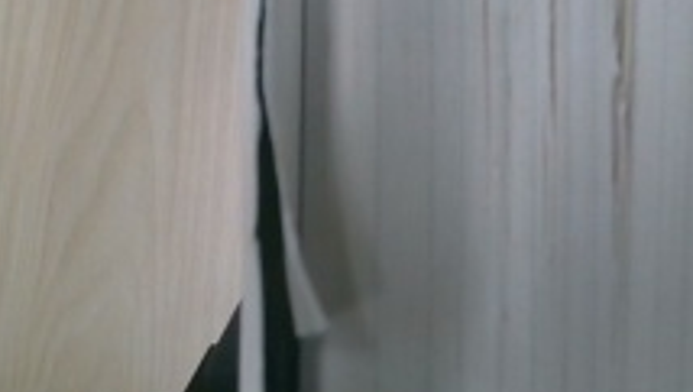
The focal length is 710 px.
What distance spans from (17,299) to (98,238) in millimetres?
39

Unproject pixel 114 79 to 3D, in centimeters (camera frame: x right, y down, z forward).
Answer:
(-8.7, -4.4, 27.8)

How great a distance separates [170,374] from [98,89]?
0.366ft

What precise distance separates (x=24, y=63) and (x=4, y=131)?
0.089 ft

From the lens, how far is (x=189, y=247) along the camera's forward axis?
10.51 inches

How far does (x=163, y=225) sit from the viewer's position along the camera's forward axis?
269mm

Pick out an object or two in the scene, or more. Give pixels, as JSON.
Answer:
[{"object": "page block", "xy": [552, 273]}]

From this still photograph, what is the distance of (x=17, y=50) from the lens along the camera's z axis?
0.284 m

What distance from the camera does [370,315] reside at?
66 millimetres

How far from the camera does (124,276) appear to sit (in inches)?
10.58

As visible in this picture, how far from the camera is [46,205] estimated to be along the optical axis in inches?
10.84

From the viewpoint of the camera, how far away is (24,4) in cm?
28.6

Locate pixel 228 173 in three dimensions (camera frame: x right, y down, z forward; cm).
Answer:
(-4.4, -0.8, 26.8)

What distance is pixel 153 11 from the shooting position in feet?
0.917

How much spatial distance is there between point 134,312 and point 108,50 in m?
0.100
